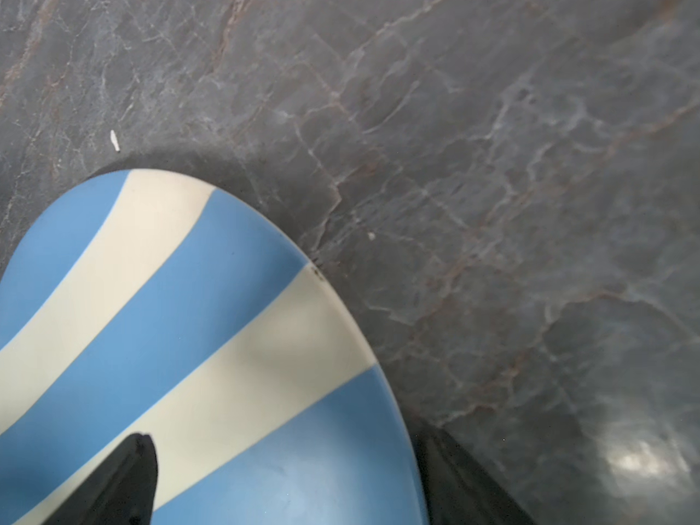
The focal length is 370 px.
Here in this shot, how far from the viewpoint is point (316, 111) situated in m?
0.11

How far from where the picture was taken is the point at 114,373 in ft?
0.42

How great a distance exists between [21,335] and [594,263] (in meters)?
0.21

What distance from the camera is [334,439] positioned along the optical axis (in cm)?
10.4

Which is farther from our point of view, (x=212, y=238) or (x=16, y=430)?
(x=16, y=430)

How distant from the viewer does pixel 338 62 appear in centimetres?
10.3

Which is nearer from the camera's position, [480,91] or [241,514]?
[480,91]

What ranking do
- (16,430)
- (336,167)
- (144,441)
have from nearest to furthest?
(144,441) < (336,167) < (16,430)

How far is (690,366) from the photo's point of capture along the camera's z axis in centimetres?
8.7

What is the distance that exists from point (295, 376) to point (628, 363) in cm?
7.6

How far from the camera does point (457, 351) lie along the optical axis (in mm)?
100

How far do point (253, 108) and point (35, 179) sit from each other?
4.71 inches

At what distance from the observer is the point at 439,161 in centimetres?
9.8

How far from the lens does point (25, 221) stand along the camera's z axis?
15.0 cm

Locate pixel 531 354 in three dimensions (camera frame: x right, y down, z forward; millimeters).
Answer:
(41, 19, 95)

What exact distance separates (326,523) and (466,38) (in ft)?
0.41

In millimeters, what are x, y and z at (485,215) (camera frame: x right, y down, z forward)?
(32, -11, 96)

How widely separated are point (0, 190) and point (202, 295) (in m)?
0.14

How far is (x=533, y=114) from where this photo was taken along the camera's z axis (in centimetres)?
9.2

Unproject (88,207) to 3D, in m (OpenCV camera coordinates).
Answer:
(-0.102, -0.020, 0.127)

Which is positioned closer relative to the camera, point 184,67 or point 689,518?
point 689,518

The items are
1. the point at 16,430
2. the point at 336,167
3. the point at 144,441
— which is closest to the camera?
the point at 144,441

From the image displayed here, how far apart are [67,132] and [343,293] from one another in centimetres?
13.8
